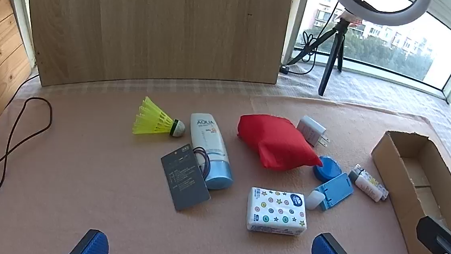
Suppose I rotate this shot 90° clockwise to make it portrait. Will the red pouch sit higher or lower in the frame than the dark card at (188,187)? Lower
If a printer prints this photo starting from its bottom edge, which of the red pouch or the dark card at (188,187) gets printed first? The dark card
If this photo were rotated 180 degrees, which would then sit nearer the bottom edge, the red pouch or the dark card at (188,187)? The red pouch
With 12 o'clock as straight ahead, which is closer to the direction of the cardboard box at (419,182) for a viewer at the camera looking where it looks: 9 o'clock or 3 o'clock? 3 o'clock
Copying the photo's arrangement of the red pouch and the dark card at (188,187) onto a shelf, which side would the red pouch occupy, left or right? Right
